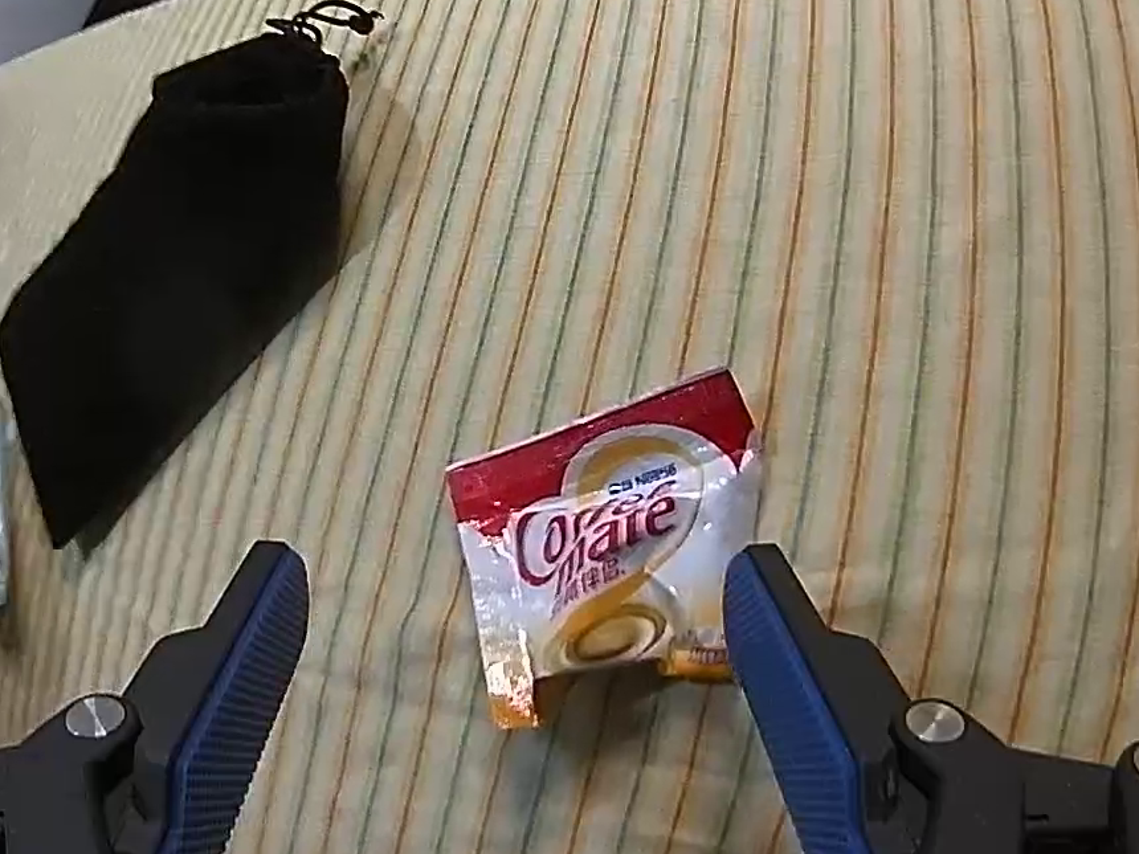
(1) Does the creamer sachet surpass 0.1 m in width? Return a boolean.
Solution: false
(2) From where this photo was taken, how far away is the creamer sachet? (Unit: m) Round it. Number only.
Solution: 0.14
